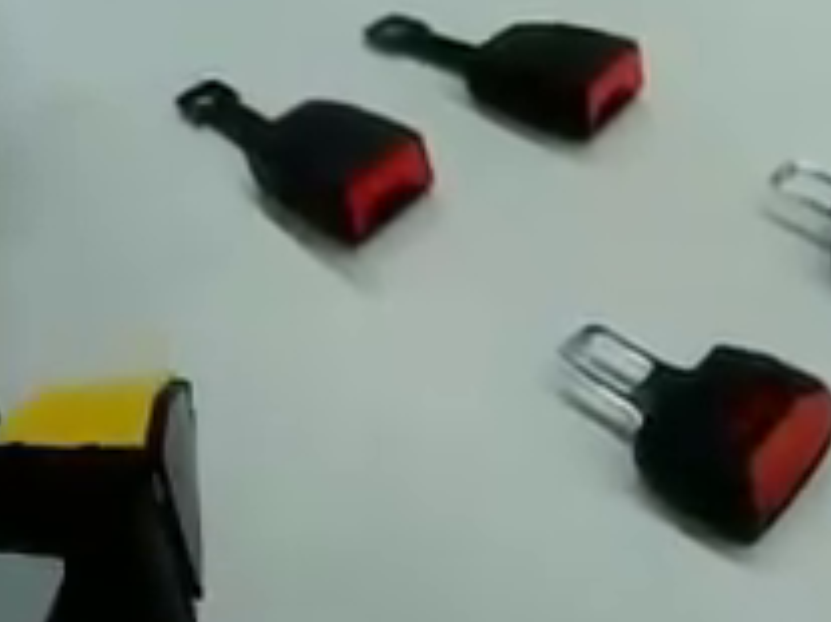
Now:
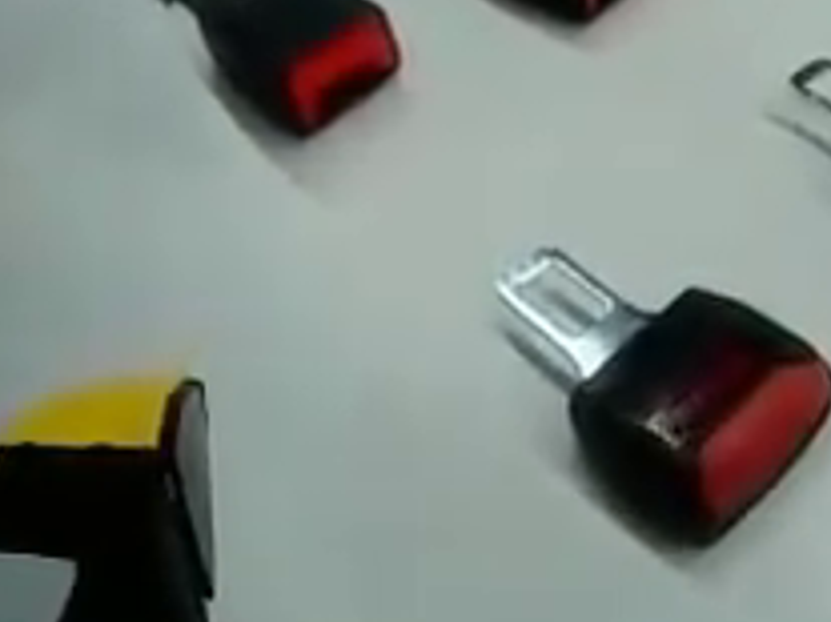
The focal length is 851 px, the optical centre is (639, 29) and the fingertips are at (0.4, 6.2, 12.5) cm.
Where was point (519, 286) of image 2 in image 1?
[572, 357]
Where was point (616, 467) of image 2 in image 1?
[674, 486]
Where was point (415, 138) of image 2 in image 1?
[452, 243]
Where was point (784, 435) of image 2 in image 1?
[805, 452]
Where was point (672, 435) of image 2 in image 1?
[723, 456]
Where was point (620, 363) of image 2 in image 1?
[668, 408]
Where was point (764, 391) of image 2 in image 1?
[789, 417]
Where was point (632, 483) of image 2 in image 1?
[689, 498]
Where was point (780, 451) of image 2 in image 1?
[802, 465]
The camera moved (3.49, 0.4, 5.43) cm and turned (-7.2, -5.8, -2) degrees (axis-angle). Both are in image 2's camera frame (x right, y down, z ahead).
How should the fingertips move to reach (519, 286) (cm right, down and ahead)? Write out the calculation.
Same point in image 1: (572, 357)
Lens distortion: noticeable, but triangulation still works here
With the camera's turn undone = (572, 357) rotated by (7.2, 5.8, 2) degrees = (650, 237)
Parallax in x = 650 - 519 = 131 px
Pixels from centre = 650 - 639 = 11 px
Depth = (focal length * move right - pixels from centre * move ahead) / parallax = (851 * 3.49 - 11 * 5.43) / 131 = (2969.99 - 59.73) / 131 = 2910.26 / 131 = 22.2 cm
Right of the camera ~ -3.2 cm
Down from the camera ~ 7.0 cm
From the fingertips = (right, down, depth) - fingertips = (-3.2, 7.0, 22.2) - (0.4, 6.2, 12.5) = (-3.6, 0.8, 9.7) cm
Between the fingers? no
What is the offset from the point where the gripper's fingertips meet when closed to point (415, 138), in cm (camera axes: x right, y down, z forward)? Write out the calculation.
Same point in image 1: (452, 243)
Lens distortion: small
With the camera's turn undone = (452, 243) rotated by (7.2, 5.8, 2) degrees = (539, 125)
Parallax in x = 539 - 415 = 124 px
Pixels from centre = 539 - 639 = -100 px
Depth = (focal length * move right - pixels from centre * move ahead) / parallax = (851 * 3.49 - (-100) * 5.43) / 124 = (2969.99 - (-543)) / 124 = 3512.99 / 124 = 28.3 cm
Right of the camera ~ -7.7 cm
Down from the camera ~ 3.7 cm
From the fingertips = (right, down, depth) - fingertips = (-7.7, 3.7, 28.3) - (0.4, 6.2, 12.5) = (-8.1, -2.5, 15.8) cm
Between the fingers? no
